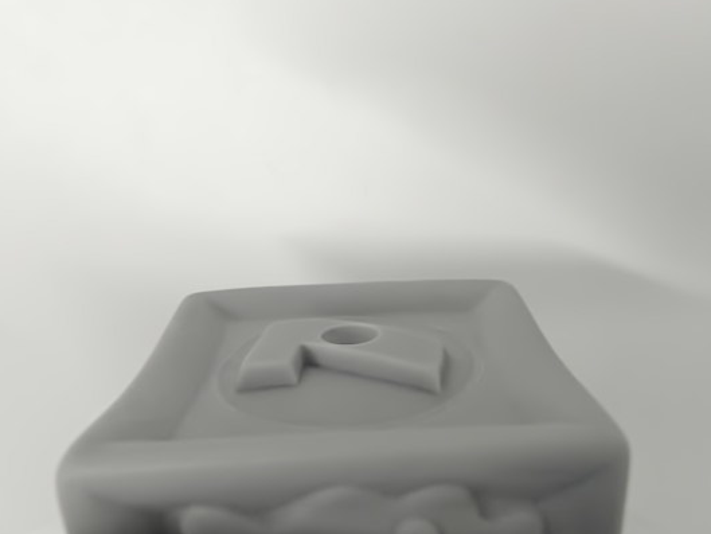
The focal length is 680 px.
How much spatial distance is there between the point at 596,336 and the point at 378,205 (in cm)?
5.8

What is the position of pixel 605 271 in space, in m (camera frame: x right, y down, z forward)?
(0.055, 0.001, 0.150)

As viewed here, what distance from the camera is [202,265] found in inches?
5.98

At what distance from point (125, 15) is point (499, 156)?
3.19 inches

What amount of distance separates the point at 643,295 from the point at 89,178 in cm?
12.3

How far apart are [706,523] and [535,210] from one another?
0.090 metres

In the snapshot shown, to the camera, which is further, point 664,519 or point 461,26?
point 664,519

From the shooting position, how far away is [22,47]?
0.142m

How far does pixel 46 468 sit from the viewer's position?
16.6 cm

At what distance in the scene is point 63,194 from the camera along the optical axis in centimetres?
14.9

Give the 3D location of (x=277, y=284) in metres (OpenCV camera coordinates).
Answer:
(-0.017, 0.004, 0.152)

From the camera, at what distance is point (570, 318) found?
0.153m

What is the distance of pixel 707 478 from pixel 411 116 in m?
0.111

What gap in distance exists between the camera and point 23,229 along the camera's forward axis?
0.151 m

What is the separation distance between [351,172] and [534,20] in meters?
0.047

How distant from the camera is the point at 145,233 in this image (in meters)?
0.151

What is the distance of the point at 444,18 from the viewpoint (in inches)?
5.42

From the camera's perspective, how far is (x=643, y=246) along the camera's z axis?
148 millimetres

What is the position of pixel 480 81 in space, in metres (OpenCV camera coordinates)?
(0.026, -0.038, 0.141)

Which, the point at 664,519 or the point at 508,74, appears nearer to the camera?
the point at 508,74
